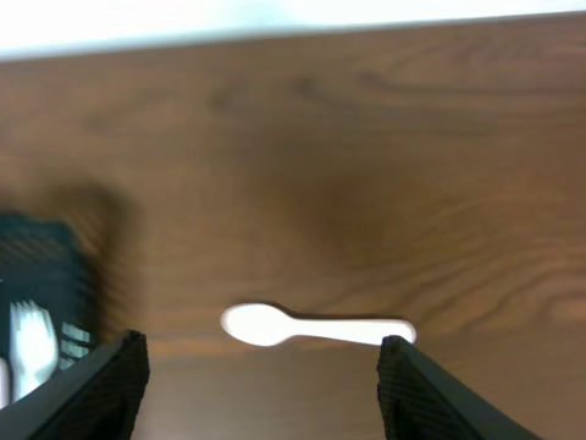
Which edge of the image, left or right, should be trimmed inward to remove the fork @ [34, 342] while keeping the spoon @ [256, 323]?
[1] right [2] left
[2]
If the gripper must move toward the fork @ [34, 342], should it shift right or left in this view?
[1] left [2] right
[1]
